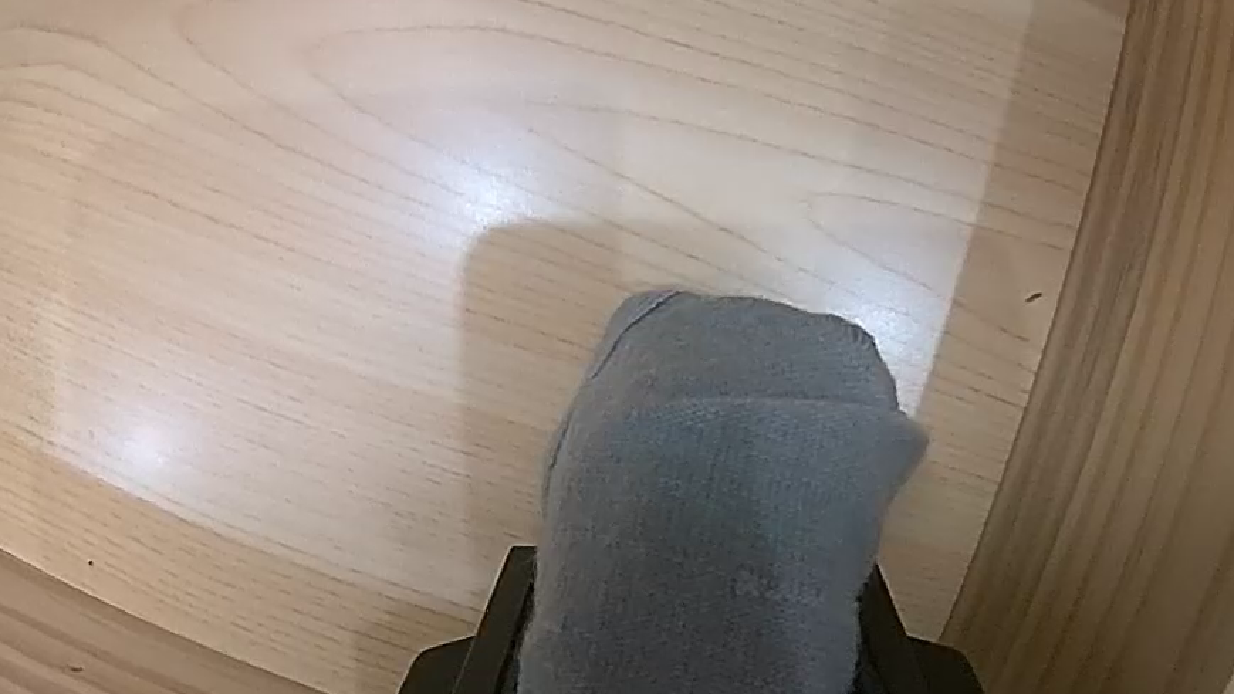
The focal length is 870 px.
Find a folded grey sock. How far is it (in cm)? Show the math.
Position in the image: (709, 620)
Endpoints: (535, 578), (855, 658)
Size in the image = √((855 − 535)² + (658 − 578)²) = 330 px
Real size ≈ 3.5 cm
Depth = focal length × real size ÷ size in the image = 870 × 3.5 ÷ 330 = 9.2 cm
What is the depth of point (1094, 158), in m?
0.144
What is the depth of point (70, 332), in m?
0.128
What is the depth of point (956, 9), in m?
0.139
